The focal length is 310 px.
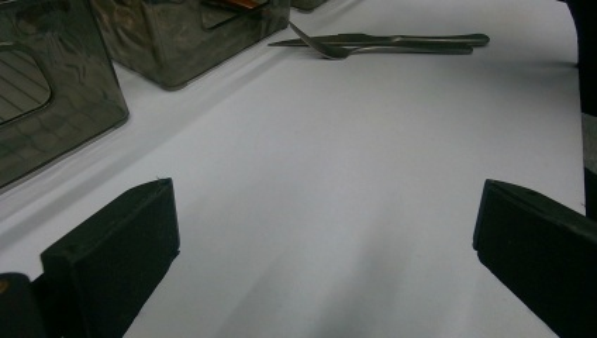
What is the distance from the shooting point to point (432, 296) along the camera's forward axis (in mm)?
137

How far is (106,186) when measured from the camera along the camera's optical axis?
159mm

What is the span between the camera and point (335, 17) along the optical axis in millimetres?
325

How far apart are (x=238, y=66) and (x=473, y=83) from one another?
20.0 centimetres

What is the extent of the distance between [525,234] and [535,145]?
191 mm

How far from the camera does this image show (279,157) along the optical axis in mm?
185

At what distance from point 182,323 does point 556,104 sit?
0.32m

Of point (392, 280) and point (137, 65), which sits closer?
point (392, 280)

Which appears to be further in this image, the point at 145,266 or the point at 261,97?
the point at 261,97

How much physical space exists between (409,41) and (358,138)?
150mm

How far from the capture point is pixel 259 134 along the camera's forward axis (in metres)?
0.20

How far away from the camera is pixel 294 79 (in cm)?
24.0

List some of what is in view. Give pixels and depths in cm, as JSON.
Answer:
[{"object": "cutlery", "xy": [380, 44], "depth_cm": 28.6}]

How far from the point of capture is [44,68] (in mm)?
139

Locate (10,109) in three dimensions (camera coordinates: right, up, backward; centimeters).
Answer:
(-17.5, 3.7, -18.4)

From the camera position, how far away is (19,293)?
0.156 feet

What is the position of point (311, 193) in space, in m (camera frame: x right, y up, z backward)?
(0.007, -0.013, -0.169)

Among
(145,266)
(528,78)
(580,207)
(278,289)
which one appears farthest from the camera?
(528,78)
